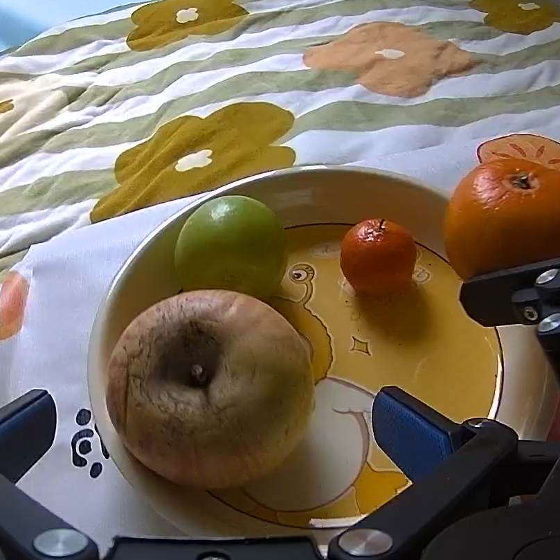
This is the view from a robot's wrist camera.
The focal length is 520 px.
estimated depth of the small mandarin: 22.1 centimeters
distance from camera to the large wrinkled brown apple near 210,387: 15.9 centimeters
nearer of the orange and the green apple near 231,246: the orange
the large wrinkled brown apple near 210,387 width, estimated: 6.9 centimeters
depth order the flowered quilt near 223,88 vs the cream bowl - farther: the flowered quilt
